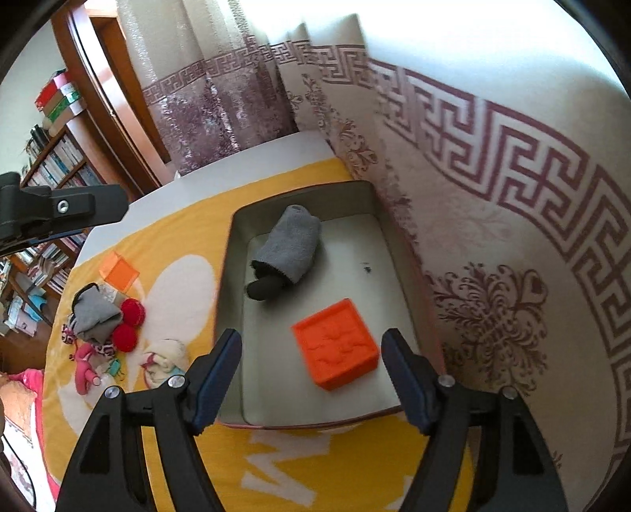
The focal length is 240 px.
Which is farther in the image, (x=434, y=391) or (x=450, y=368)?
(x=450, y=368)

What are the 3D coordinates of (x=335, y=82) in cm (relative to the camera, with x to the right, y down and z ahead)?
(2.6, -20.5, 20.7)

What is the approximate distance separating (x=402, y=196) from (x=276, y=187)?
0.263 metres

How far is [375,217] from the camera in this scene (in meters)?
0.301

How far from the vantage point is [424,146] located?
108mm

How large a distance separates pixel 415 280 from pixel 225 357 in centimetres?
16.3

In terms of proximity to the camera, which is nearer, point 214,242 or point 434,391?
point 434,391

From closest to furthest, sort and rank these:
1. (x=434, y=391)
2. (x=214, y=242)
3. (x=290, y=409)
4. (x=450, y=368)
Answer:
(x=434, y=391)
(x=290, y=409)
(x=450, y=368)
(x=214, y=242)

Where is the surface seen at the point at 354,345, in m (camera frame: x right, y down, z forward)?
(0.032, 0.056, 0.170)

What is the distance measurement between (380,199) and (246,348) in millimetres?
213

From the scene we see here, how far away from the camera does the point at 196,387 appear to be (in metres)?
0.071

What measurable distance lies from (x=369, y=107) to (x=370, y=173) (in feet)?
0.328

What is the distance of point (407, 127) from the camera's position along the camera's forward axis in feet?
0.375

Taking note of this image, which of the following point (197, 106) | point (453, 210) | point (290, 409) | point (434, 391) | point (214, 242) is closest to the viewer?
point (434, 391)

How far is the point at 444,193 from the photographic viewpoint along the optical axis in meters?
0.113

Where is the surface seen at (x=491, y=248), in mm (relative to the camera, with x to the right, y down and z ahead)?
(102, -11, 109)

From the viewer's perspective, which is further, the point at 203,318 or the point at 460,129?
the point at 203,318

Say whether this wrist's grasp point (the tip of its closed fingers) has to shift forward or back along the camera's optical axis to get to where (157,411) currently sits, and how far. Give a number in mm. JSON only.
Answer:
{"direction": "back", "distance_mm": 74}

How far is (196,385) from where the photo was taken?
0.236 ft

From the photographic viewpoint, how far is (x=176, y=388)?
68 millimetres

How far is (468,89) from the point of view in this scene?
5.9 centimetres

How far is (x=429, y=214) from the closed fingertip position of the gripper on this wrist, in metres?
0.105

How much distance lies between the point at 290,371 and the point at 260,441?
0.078m

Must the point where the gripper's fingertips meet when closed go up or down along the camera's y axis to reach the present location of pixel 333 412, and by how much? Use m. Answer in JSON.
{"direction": "down", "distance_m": 0.092}

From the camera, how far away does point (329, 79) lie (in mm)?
208

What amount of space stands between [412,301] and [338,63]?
0.254 m

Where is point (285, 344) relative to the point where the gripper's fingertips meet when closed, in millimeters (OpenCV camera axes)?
(-27, 40, 106)
